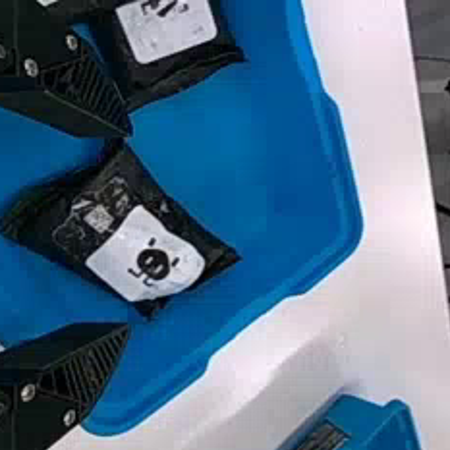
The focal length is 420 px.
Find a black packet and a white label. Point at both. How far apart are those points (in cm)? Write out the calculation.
Black packet: at (99, 219), depth ≈ 25.1 cm
White label: at (147, 263), depth ≈ 27.6 cm
Gap in the image plane ≈ 3.6 cm
Depth gap = 27.6 - 25.1 = 2.5 cm
Straight-line distance = √(gap in the image plane² + depth gap²) = √(3.6² + 2.5²) = 4.4 cm
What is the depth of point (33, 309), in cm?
24.4
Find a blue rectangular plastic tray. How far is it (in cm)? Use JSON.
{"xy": [238, 143], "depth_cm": 33.4}
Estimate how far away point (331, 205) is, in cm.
32.8
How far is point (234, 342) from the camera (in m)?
0.385
